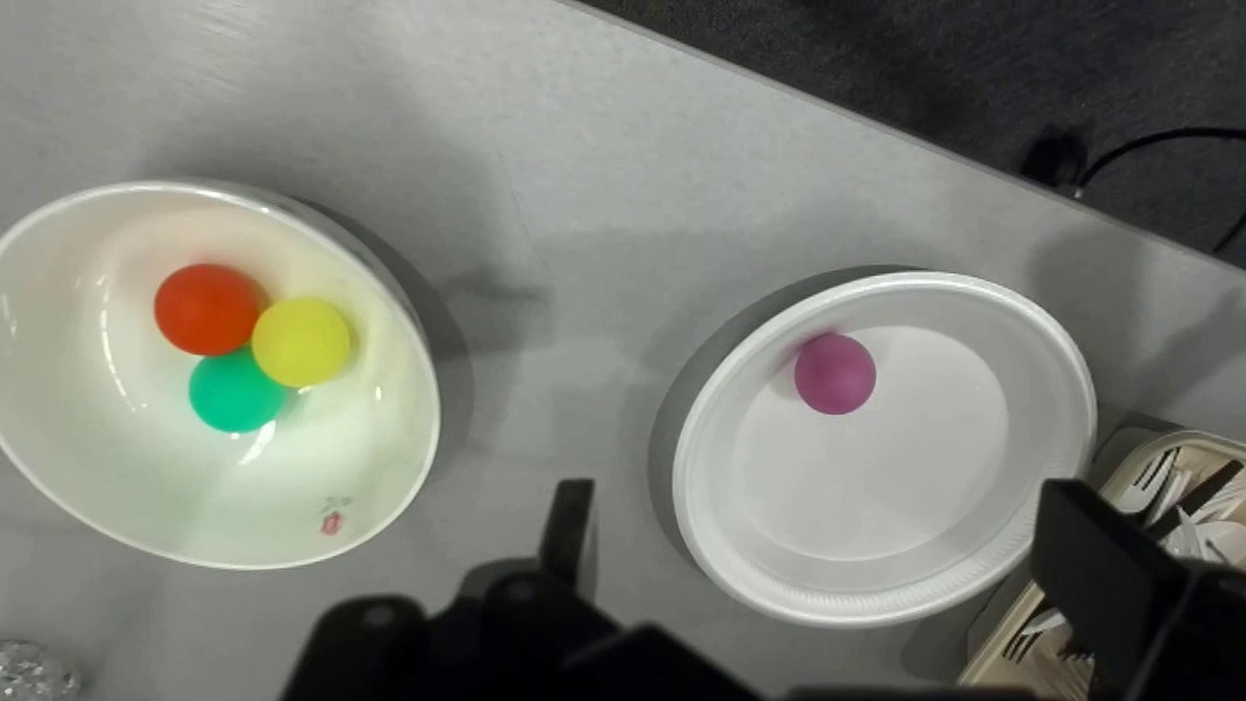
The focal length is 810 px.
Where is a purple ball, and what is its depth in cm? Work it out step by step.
Location: (835, 370)
Opposite edges: (794, 374), (875, 374)
Apparent span = 875 - 794 = 81 px
Physical span ≈ 3.9 cm
Depth = focal length · physical span / apparent span = 810 · 3.9 / 81 = 39.0 cm
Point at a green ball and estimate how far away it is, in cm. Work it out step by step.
Location: (238, 398)
Opposite edges: (203, 359), (262, 425)
Apparent span = √((262 - 203)² + (425 - 359)²) = 89 px
Physical span ≈ 3.8 cm
Depth = focal length · physical span / apparent span = 810 · 3.8 / 89 = 34.6 cm
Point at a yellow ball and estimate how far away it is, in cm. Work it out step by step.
Location: (302, 331)
Opposite edges: (300, 298), (300, 386)
Apparent span = 386 - 298 = 88 px
Physical span ≈ 3.9 cm
Depth = focal length · physical span / apparent span = 810 · 3.9 / 88 = 35.9 cm
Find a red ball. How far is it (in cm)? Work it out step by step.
Location: (209, 303)
Opposite edges: (187, 351), (223, 267)
Apparent span = √((223 - 187)² + (351 - 267)²) = 91 px
Physical span ≈ 3.8 cm
Depth = focal length · physical span / apparent span = 810 · 3.8 / 91 = 33.8 cm
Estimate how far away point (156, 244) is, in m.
0.341
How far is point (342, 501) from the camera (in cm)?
38.3
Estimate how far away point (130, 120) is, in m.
0.340
